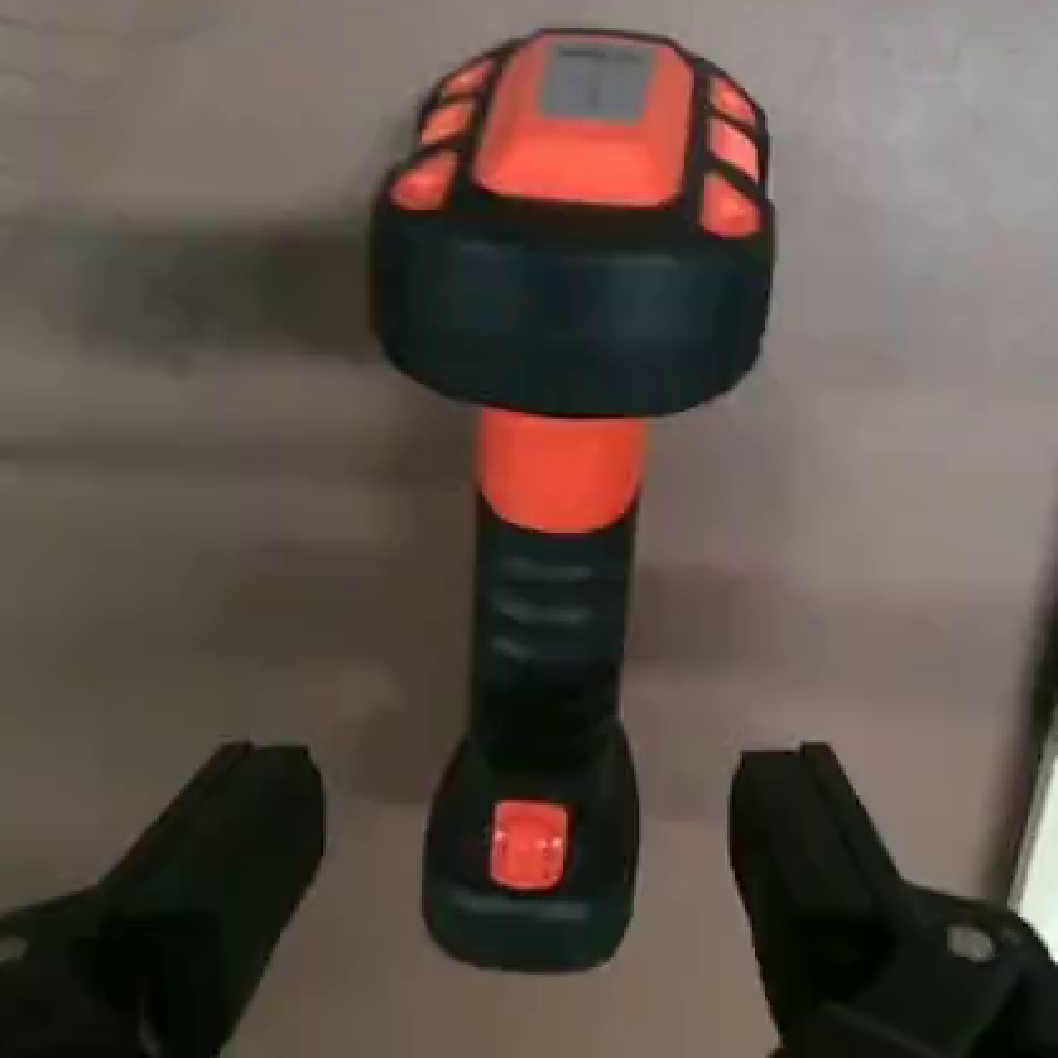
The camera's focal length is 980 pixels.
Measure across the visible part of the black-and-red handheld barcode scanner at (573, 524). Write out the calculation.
Physical size ≈ 19.3 cm
Endpoints: (573, 31), (573, 968)
Apparent size = 968 - 31 = 937 px
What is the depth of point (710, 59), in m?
0.222
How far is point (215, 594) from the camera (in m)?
0.262
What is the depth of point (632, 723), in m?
0.266
